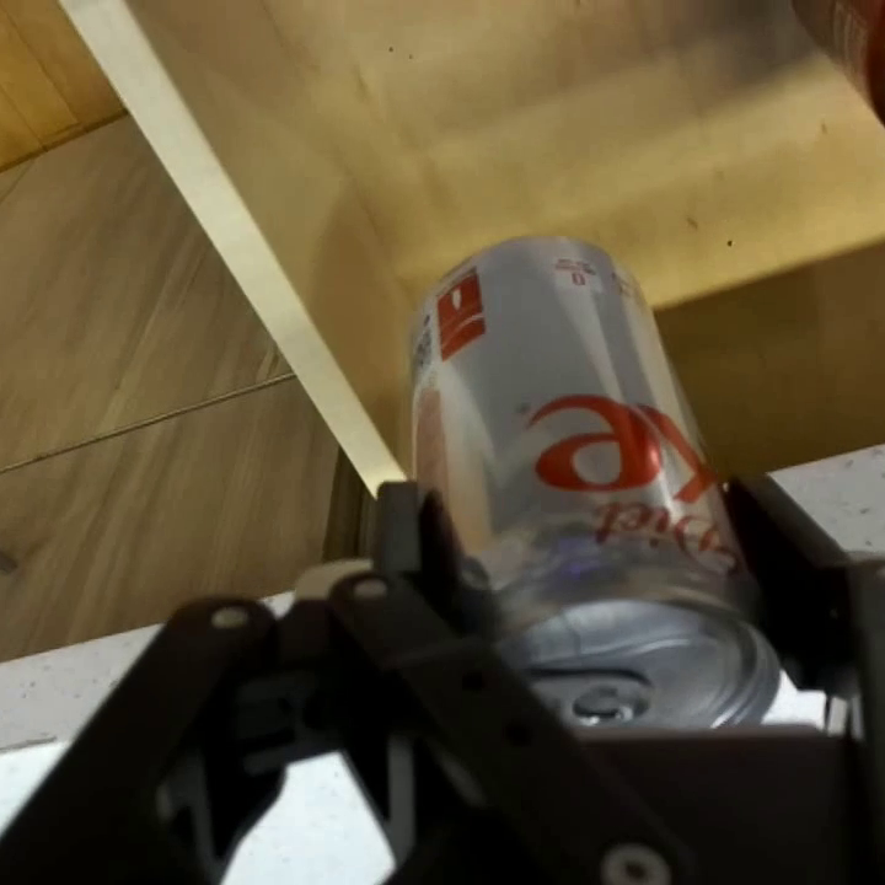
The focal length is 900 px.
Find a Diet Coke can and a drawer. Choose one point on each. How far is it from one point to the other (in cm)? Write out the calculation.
Diet Coke can: at (558, 452), depth: about 14.4 cm
Drawer: at (171, 514), depth: about 38.4 cm
Gap across the image: about 12.9 cm
Depth gap = 38.4 - 14.4 = 24.0 cm
Distance = sqrt(gap across the image^2 + depth gap^2) = sqrt(12.9^2 + 24.0^2) = 27.2 cm
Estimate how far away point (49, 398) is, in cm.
51.6
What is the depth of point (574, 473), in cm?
14.0
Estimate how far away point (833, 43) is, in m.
0.21
